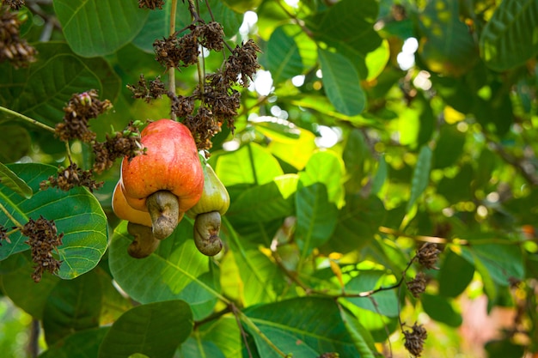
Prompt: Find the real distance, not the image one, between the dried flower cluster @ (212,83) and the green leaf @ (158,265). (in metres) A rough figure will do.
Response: About 0.18 metres.

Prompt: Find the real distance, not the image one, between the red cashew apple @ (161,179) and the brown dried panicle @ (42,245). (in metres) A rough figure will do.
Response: About 0.09 metres.

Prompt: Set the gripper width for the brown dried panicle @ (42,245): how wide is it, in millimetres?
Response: I'd put it at 24 millimetres.

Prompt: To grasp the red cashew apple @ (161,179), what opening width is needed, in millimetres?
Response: Somewhere near 57 millimetres.

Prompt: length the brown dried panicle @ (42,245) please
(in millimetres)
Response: I'd guess 42 millimetres.

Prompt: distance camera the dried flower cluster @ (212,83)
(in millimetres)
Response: 670 millimetres or so.

